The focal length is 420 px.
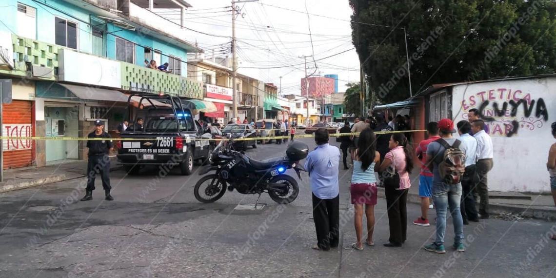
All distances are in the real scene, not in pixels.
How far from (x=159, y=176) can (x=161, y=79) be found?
32.5ft

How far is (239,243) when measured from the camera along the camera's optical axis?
589cm

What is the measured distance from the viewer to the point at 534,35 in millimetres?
14633

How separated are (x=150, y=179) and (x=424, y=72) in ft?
35.8

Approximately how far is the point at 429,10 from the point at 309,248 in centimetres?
1214

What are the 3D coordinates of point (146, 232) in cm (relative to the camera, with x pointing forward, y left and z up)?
(644, 202, -143)

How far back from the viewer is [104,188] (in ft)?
29.5

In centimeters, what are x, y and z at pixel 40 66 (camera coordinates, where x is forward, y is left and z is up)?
(1382, 782, 240)

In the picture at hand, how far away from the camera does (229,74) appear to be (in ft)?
130

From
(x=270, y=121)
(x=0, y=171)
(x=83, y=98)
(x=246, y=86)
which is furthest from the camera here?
(x=246, y=86)

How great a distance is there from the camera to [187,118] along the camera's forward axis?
550 inches

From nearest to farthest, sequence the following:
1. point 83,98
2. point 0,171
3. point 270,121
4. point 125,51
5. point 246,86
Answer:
point 0,171 → point 83,98 → point 125,51 → point 270,121 → point 246,86

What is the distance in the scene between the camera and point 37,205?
8.51 metres

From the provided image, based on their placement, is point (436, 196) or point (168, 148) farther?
point (168, 148)

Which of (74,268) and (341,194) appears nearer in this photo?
(74,268)

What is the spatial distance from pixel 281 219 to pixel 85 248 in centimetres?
311

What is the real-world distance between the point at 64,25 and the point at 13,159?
5390mm

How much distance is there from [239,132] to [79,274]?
18.4m

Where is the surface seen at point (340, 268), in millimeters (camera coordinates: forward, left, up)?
(4938, -738, -1531)

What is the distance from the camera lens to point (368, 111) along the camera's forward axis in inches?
1471

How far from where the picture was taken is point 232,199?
9.02 m

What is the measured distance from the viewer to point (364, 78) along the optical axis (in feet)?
94.4
